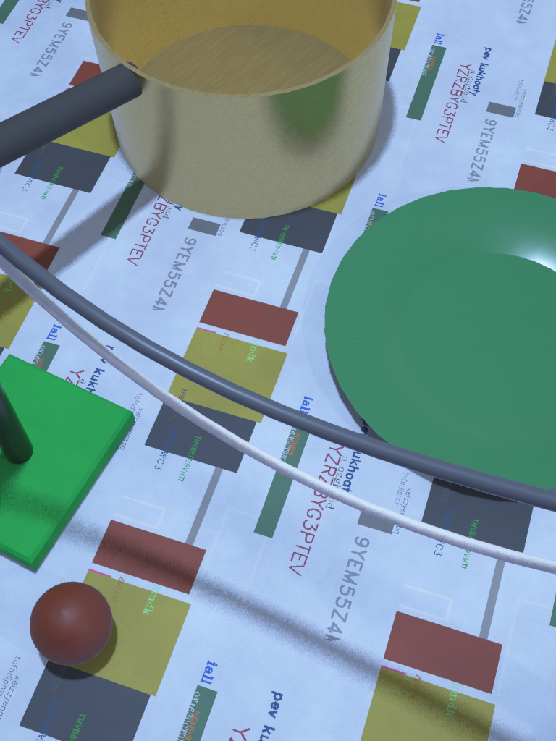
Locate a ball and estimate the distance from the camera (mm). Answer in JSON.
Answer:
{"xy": [71, 623], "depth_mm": 499}

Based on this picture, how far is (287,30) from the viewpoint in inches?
30.36

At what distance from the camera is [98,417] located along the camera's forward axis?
588 mm

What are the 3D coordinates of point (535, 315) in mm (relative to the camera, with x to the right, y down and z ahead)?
(165, -35, 634)

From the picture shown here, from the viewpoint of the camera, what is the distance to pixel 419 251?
25.77 inches

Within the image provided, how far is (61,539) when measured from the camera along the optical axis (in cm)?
56.5

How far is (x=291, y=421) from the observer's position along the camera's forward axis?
361 mm

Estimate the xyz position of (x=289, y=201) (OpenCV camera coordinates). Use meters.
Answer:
(0.008, -0.115, 0.673)

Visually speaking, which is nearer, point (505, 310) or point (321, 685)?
point (321, 685)

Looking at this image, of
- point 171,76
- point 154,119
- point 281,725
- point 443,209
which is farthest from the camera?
point 171,76

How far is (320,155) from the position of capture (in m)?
0.646

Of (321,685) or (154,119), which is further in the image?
(154,119)

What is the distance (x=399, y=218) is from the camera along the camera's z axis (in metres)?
0.662

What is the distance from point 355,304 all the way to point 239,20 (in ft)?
0.925

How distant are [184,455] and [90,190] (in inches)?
8.66

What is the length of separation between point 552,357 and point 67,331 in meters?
0.308

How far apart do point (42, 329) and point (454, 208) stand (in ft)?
0.935

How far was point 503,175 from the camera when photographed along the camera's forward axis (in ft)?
2.293
